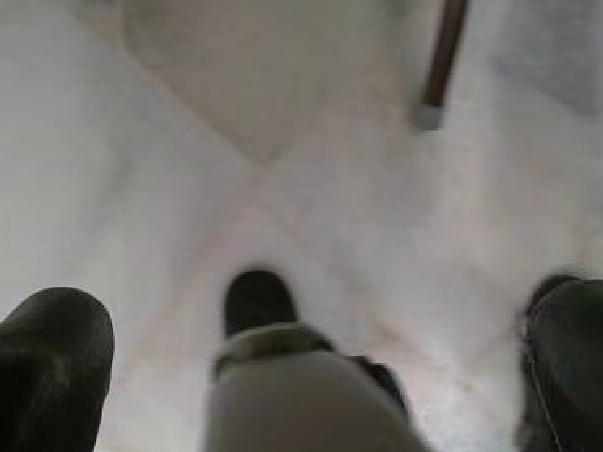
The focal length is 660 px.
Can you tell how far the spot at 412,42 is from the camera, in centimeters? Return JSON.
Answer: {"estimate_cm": 60.5}
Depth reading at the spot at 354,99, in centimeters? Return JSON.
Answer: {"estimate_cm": 60.0}
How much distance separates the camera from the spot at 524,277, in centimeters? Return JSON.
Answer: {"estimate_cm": 60.7}
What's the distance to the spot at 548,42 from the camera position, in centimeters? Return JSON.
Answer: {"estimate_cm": 61.9}
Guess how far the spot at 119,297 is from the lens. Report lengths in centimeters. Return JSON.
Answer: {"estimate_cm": 58.4}
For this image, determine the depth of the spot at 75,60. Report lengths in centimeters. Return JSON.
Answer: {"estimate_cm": 58.8}
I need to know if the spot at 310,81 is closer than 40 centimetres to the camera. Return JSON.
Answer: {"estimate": false}
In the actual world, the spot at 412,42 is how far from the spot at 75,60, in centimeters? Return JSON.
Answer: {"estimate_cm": 29.9}
